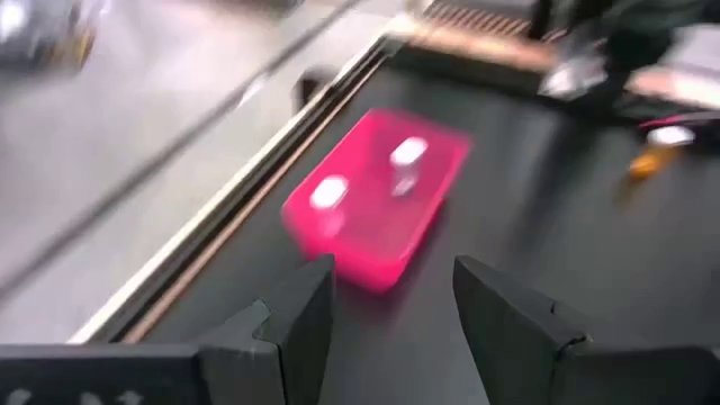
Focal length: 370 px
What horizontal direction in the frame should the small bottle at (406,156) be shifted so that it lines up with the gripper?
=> left
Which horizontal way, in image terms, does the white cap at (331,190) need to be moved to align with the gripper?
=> right
